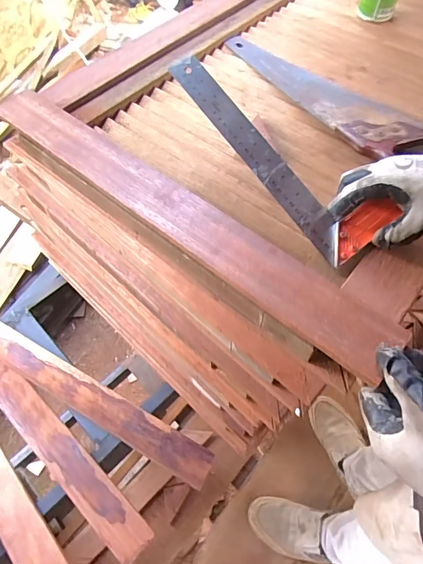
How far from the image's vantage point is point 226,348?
49.3cm

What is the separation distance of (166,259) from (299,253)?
160 mm

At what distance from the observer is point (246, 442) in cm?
62.3

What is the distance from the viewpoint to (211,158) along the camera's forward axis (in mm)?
542

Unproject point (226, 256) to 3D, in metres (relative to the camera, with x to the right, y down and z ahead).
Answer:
(0.016, -0.028, 0.419)

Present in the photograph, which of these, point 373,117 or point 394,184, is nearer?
point 394,184

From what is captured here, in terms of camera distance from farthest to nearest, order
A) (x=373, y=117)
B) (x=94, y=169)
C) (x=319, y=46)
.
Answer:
(x=319, y=46) > (x=373, y=117) > (x=94, y=169)

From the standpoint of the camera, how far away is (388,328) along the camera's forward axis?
38.2cm

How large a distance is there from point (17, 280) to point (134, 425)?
1467 millimetres

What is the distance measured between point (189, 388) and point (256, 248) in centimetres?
32.4

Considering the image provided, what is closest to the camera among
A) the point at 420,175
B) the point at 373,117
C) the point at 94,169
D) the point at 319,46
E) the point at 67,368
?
the point at 420,175

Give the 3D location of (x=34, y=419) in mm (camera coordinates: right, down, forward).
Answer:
(-336, 259, 764)

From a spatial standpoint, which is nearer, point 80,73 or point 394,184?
point 394,184

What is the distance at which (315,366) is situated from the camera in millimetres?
421

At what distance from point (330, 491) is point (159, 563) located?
0.46 m

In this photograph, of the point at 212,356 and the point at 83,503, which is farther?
the point at 83,503

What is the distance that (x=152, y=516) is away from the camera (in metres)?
1.02

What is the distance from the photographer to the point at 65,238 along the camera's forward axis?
25.94 inches

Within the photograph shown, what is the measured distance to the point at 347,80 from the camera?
0.63 m

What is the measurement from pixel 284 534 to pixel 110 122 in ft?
3.19

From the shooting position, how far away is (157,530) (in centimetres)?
100.1

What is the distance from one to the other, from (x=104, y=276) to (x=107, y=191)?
0.19m

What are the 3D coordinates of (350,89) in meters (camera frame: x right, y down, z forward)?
(0.216, -0.302, 0.609)
